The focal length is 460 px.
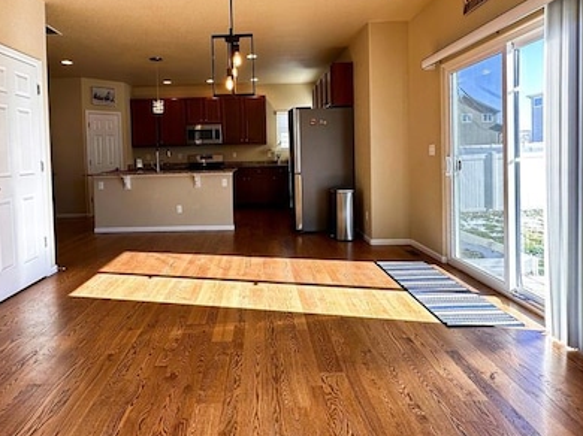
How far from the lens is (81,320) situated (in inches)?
127

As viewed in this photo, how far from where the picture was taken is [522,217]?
3606mm

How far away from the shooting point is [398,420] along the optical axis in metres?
2.10

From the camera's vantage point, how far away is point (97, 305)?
3.55m

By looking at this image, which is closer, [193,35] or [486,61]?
[486,61]

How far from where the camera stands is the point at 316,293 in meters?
3.87

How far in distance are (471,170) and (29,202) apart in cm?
403

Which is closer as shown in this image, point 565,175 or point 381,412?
point 381,412

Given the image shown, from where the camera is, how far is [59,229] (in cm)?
730

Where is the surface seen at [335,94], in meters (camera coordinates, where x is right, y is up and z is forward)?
(0.61, 1.76, 6.45)

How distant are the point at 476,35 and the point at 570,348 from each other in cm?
228

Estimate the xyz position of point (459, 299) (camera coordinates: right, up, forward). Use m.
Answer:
(1.25, -0.59, 3.68)

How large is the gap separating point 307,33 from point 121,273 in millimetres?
3742

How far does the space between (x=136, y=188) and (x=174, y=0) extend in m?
3.40

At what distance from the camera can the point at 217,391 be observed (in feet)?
7.52

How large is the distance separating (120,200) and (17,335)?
13.9 ft

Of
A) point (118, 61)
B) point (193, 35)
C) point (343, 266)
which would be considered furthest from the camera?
point (118, 61)

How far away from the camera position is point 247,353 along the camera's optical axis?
8.95ft

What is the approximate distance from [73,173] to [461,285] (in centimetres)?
715

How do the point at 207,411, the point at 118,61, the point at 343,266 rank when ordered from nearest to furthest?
the point at 207,411, the point at 343,266, the point at 118,61

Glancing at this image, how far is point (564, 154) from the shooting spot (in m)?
2.59

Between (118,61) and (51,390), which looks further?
(118,61)

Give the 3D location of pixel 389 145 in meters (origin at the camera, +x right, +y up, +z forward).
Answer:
(1.15, 0.88, 5.56)
